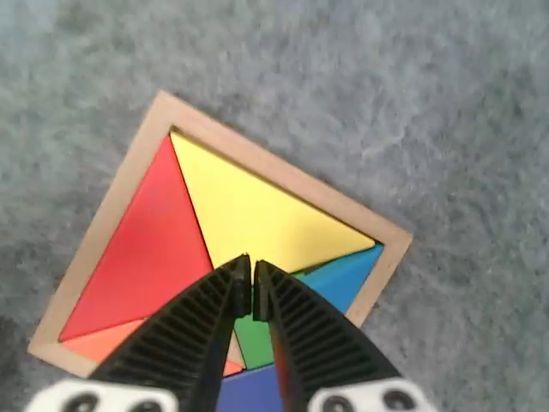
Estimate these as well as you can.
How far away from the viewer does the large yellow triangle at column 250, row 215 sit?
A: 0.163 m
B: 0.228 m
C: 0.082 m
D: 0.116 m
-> A
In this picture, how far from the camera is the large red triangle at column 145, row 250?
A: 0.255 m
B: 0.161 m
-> B
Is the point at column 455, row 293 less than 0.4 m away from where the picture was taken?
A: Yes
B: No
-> A
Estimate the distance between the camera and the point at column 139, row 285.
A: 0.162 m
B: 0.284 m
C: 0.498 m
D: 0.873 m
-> A
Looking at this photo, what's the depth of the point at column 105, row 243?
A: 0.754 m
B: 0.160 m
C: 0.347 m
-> B
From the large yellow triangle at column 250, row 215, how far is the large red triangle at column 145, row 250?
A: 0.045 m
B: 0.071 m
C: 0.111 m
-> A
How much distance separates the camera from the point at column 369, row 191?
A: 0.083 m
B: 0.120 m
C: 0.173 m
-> C
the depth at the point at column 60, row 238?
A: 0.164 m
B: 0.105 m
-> A
